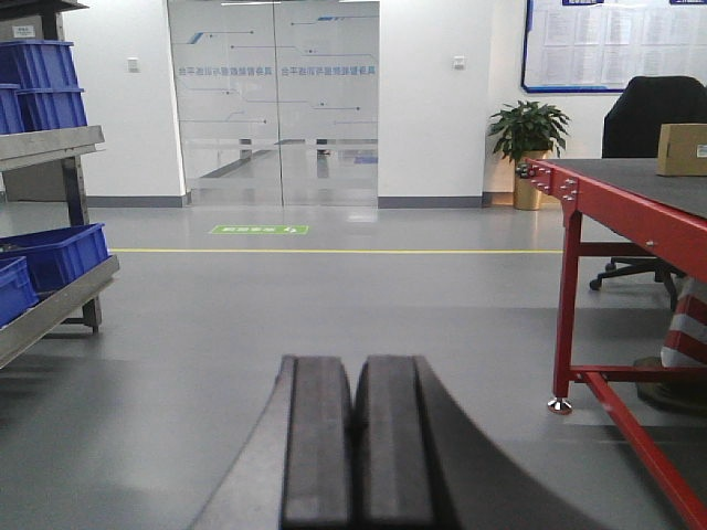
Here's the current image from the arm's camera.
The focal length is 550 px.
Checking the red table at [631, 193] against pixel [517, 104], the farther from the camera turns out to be pixel [517, 104].
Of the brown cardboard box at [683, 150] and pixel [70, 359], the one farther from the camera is pixel [70, 359].
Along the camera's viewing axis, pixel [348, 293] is 9.2 ft out.
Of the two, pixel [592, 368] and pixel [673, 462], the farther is pixel [592, 368].
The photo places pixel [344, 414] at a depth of 0.3 ft.
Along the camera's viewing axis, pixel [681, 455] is 5.1 ft out.
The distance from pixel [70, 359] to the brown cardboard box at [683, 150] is 7.4 ft.
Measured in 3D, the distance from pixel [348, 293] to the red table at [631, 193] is 5.4 ft.
